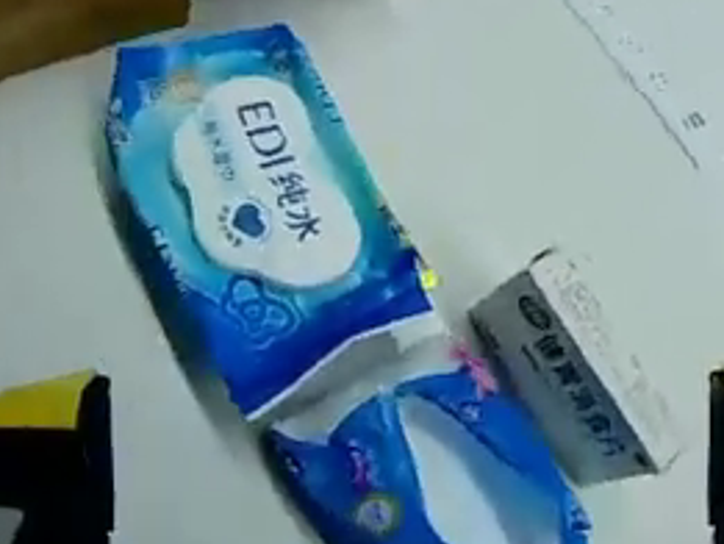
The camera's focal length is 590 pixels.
Seen from the camera, the small white carton near (578,364) lies at a depth of 0.25 metres.
A straight line from the small white carton near (578,364) to the soft blue packet near (434,503) would be 0.09 metres long.
The soft blue packet near (434,503) has a depth from the camera of 0.21 metres.
